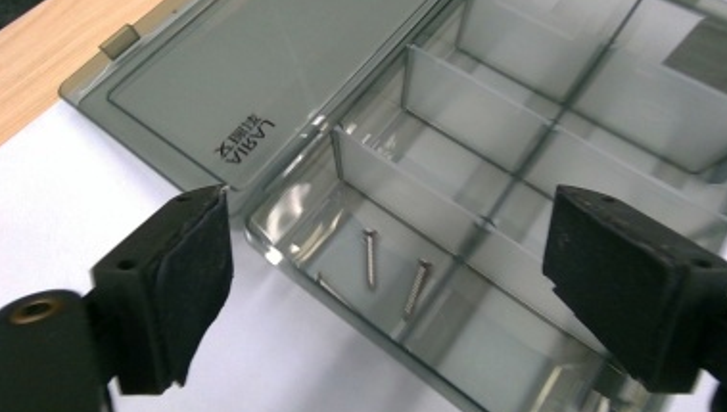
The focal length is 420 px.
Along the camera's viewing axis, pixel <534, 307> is 6.3 inches out.
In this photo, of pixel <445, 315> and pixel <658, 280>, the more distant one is pixel <445, 315>.
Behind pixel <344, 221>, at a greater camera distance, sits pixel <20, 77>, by 2.5 inches.
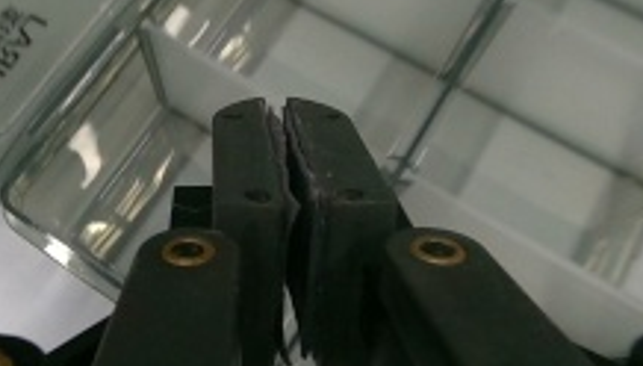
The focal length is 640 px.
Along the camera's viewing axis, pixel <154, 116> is 6.7 inches out.
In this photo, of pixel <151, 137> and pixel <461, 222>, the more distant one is pixel <151, 137>.
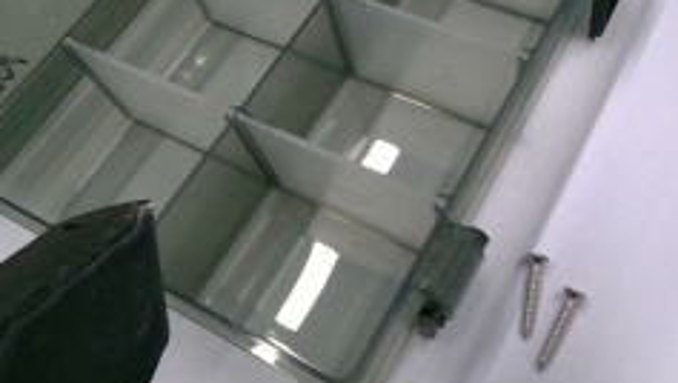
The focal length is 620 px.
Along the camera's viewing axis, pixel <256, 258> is 7.7 inches out.
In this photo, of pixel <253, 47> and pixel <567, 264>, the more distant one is pixel <253, 47>.
